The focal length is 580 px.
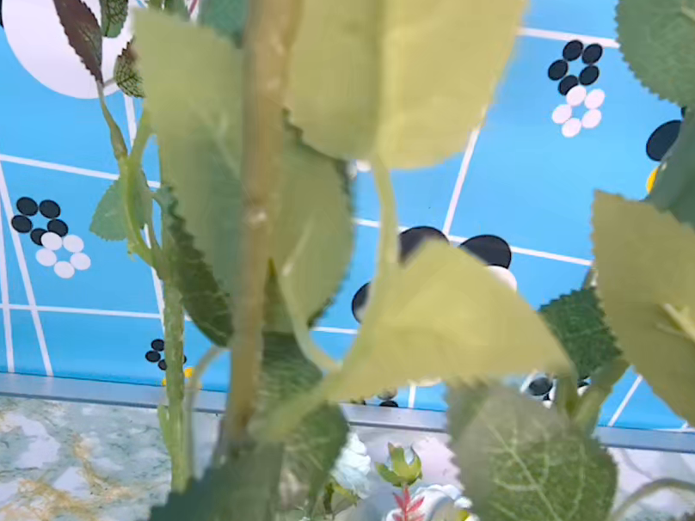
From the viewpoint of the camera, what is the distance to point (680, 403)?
108 millimetres

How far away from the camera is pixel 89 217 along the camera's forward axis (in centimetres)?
44.2

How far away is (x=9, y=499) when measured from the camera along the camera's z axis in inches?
16.29

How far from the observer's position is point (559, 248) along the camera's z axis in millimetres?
541

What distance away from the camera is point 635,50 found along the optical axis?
0.155 metres

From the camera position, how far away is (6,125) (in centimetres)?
38.9

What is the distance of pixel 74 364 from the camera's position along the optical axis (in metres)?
0.522

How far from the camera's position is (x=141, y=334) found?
516 mm
